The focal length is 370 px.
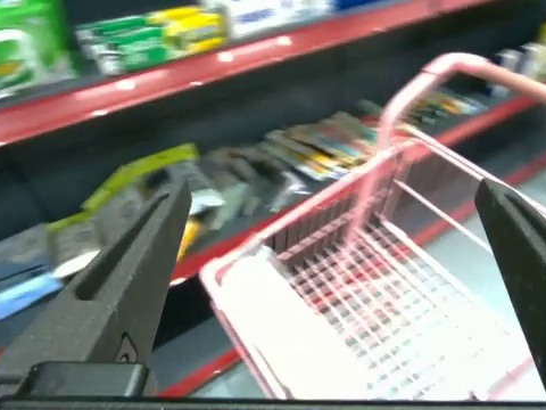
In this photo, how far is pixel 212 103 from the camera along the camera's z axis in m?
0.954

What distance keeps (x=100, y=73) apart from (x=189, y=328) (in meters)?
0.795

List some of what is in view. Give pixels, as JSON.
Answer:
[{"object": "cart basket", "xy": [382, 297]}]

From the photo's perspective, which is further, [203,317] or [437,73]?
[203,317]

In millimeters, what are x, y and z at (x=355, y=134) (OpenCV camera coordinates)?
(241, -204, 1069)

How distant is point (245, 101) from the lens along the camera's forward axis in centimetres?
100.3

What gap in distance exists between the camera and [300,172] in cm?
98.6

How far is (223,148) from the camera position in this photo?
1.041 metres

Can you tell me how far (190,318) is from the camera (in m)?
1.133

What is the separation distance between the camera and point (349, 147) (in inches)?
40.64

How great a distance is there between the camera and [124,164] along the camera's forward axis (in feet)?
3.069

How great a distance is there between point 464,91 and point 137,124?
1.024 metres

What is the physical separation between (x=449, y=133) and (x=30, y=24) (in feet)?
3.378

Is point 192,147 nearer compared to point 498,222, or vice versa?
point 498,222

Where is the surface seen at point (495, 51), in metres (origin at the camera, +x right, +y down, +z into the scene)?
(0.915, -0.631, 1.455)

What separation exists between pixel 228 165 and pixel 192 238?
24.1cm

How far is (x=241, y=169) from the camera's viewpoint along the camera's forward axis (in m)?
0.965

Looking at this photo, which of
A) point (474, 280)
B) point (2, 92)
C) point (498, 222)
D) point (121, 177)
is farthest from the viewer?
point (474, 280)
